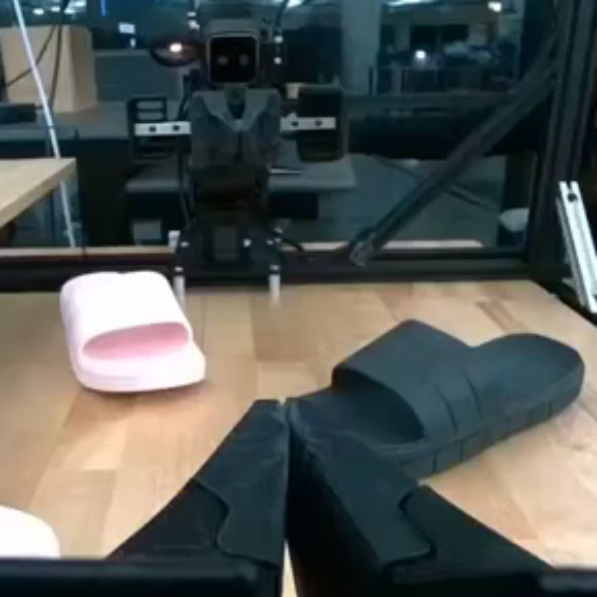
**Question:** With pixel columns counted from the left edge, is the black slide near (433,396)'s column minus the centre column positive or negative?
**Answer:** positive

**Question:** Which way, leftward or rightward in the camera's view, must the black slide near (433,396) be slid to knock into the pink slide near (136,355)?
**Answer:** leftward

